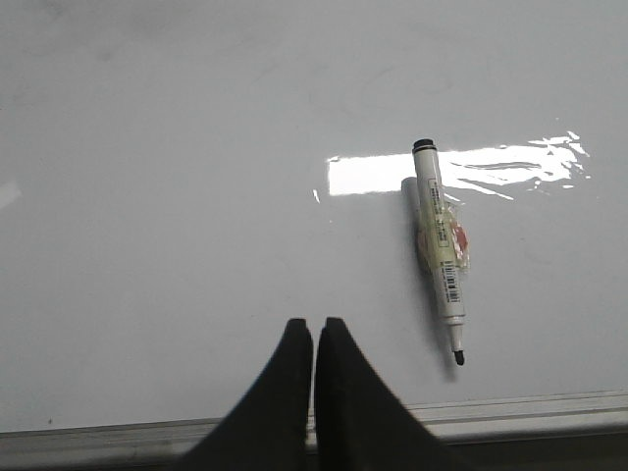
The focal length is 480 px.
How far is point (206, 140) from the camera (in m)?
0.344
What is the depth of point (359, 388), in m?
0.082
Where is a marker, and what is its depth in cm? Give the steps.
Pixel: (437, 247)
Edge pixels: (422, 139), (453, 352)
Span in pixels = √((453 - 422)² + (352 - 139)²) = 215 px
True span ≈ 13.2 cm
Depth = focal length · true span / span in pixels = 480 · 13.2 / 215 = 29.5 cm
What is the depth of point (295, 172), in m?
0.334
